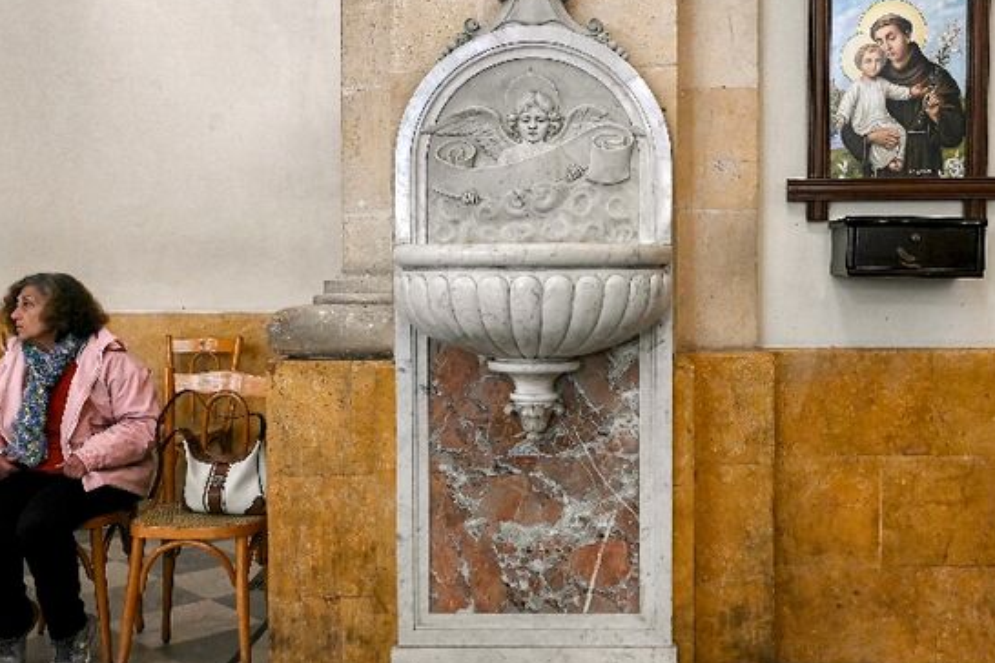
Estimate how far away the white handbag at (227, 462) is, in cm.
315.8
